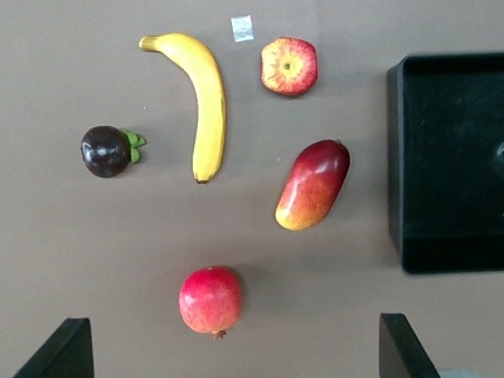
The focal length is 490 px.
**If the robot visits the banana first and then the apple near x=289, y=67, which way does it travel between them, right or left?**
right

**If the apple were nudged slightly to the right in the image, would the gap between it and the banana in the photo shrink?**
no

